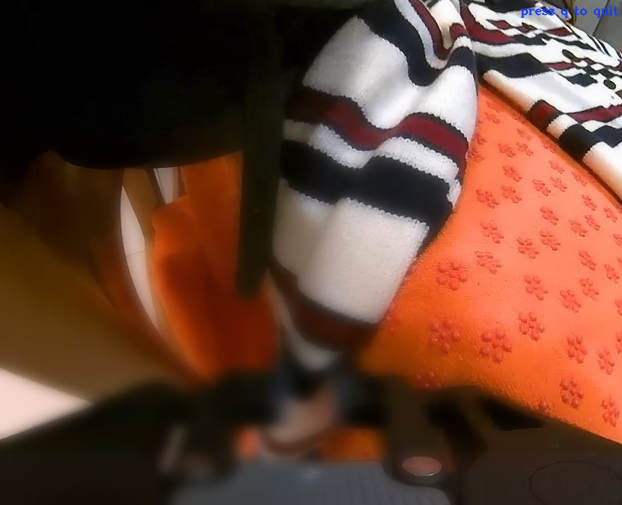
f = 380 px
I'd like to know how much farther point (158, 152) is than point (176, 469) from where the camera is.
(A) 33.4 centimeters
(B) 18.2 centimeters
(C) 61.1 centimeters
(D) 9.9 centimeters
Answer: D
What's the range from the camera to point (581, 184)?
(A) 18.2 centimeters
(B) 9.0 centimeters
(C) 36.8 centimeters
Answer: A
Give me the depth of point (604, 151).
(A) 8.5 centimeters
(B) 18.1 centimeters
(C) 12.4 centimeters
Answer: B
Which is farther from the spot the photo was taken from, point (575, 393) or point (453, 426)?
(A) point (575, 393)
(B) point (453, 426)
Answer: A
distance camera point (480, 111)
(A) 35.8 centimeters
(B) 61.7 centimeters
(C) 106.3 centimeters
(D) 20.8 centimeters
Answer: D
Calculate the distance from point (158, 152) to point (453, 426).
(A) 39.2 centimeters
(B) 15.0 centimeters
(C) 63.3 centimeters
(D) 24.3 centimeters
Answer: B
